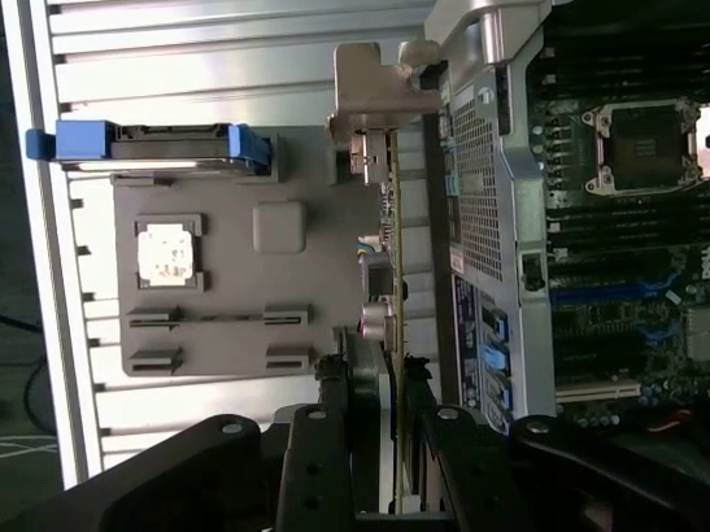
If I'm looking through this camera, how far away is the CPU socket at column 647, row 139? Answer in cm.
41.2 cm
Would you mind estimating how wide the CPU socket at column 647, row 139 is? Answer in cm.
8.2 cm
